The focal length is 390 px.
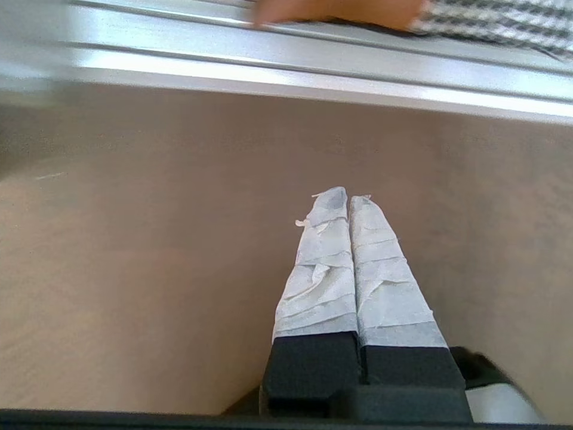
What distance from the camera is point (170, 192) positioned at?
1.888 ft

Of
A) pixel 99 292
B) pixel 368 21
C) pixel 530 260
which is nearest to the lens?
pixel 368 21

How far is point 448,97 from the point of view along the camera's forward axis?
1.925 ft

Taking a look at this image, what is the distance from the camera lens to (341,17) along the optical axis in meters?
0.43

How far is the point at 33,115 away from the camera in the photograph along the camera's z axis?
508 millimetres

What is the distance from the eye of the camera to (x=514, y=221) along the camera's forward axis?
77.0 centimetres

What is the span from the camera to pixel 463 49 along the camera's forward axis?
56.9 cm

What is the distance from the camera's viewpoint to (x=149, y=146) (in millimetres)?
554

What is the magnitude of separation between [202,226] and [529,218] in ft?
2.17

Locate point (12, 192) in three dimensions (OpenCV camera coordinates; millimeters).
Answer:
(-354, -29, 520)

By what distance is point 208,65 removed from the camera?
488mm

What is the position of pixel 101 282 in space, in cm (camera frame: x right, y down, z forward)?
(-26.8, 9.9, 57.5)

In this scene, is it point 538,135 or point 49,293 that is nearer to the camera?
point 49,293

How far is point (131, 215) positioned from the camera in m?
0.57

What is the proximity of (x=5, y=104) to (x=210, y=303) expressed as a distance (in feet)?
1.25

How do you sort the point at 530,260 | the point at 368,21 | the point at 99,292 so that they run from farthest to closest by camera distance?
the point at 530,260, the point at 99,292, the point at 368,21

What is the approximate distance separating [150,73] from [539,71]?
60.3cm

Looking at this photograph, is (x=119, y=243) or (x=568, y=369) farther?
(x=568, y=369)

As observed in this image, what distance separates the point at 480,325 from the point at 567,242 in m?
0.28

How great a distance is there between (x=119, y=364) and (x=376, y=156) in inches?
20.83

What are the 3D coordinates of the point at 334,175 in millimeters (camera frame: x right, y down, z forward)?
(80, -64, 641)

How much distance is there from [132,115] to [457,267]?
0.64 m
